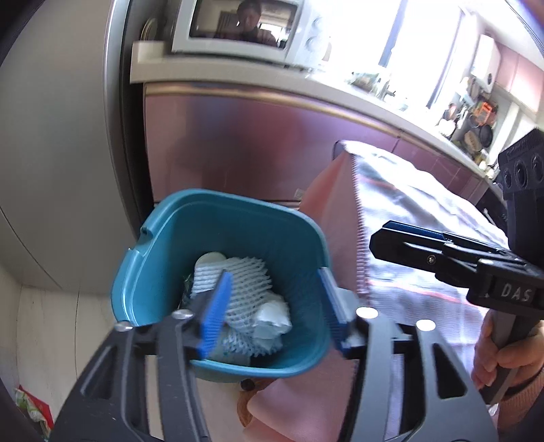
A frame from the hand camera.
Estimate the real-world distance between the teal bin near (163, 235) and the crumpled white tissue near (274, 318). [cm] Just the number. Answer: 15.7
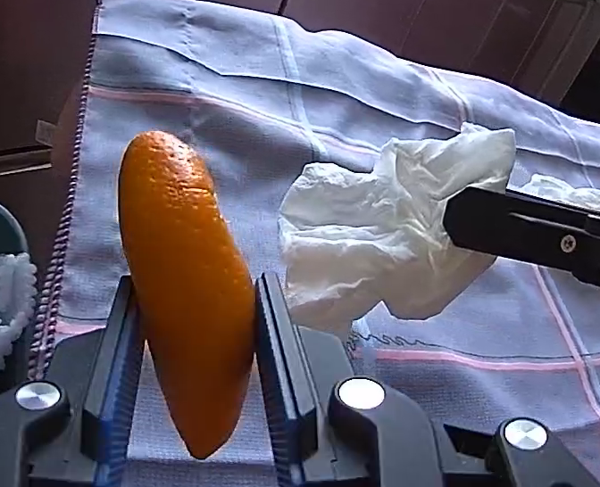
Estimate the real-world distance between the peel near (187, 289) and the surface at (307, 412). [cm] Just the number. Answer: 3.7
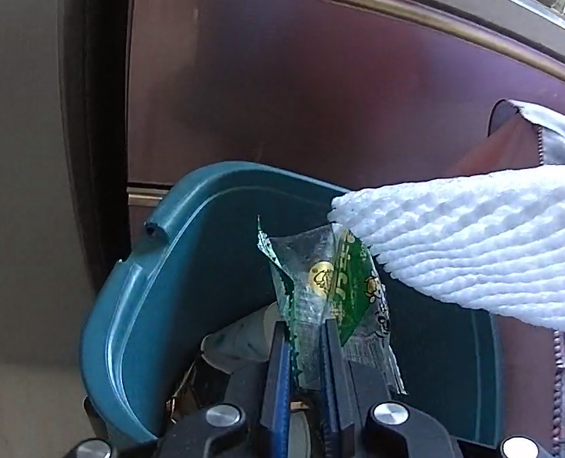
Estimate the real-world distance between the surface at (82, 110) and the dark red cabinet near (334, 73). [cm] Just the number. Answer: 29.9
